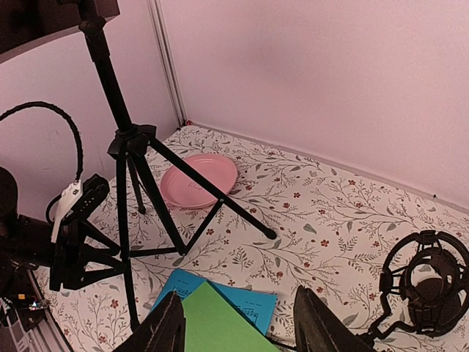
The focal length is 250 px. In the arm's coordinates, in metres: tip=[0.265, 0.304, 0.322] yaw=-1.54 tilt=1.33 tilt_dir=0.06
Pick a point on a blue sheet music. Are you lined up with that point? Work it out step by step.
Blue sheet music: pixel (254, 306)
Where the gripper would land if lowered straight down: below the picture
Error right in the picture ≈ -0.015 m
Error up in the picture ≈ 0.112 m
Picture right, in the arm's axes = (cos(yaw), sin(yaw)) = (cos(-1.54), sin(-1.54)) = (0.031, -1.000)
Picture up, in the arm's axes = (-sin(yaw), cos(yaw)) = (1.000, 0.031)
Move = error right · picture right + error up · picture up = -0.015 · (0.031, -1.000) + 0.112 · (1.000, 0.031) = (0.112, 0.018) m
Target = tip + move = (0.265, 0.304) + (0.112, 0.018) = (0.377, 0.322) m
Distance to move = √(0.112² + 0.018²) = 0.113 m
Lined up (within 0.02 m)? 0.113 ≥ 0.02, so no
